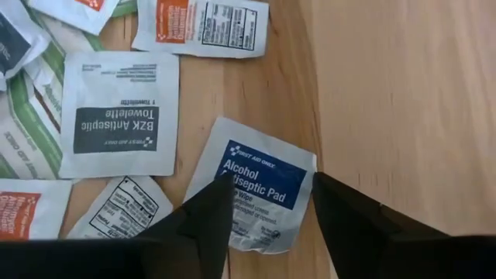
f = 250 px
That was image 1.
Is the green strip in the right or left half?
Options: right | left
left
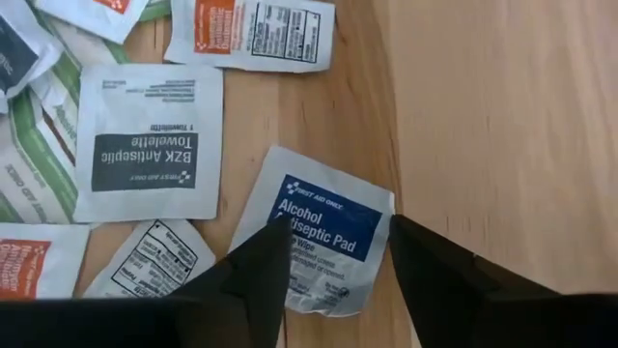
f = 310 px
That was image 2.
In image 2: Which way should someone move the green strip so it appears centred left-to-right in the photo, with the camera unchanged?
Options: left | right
right
